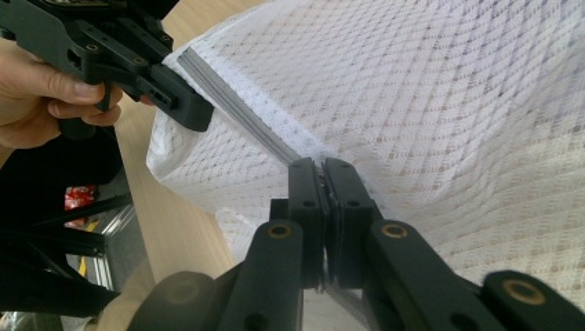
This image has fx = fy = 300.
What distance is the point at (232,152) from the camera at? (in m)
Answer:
0.154 m
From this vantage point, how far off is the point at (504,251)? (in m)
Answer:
0.120 m
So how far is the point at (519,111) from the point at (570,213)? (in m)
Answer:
0.045 m
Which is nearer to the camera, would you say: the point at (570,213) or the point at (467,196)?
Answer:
the point at (570,213)
